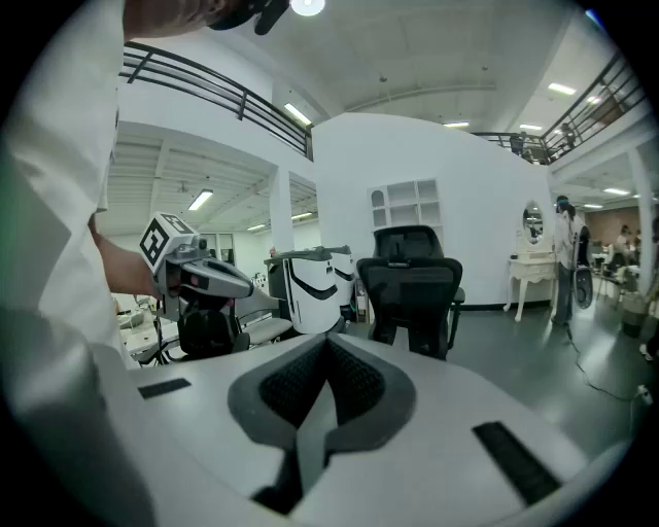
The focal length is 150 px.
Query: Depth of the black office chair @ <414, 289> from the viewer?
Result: 0.68 meters
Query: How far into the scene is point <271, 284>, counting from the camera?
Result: 1.62 meters
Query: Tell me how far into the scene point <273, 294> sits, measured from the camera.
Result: 1.62 meters
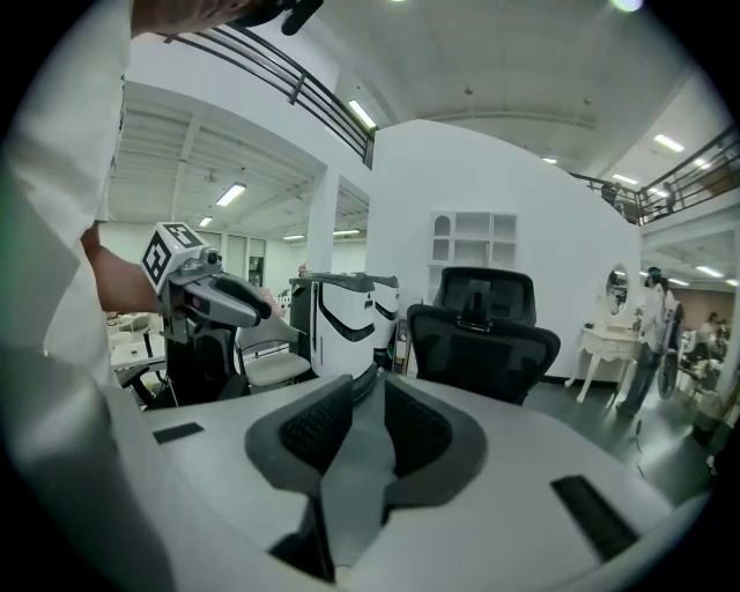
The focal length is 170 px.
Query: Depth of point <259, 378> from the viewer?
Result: 0.90 meters
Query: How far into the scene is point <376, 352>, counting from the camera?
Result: 1.97 meters
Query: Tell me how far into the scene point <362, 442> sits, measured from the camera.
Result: 0.96 meters
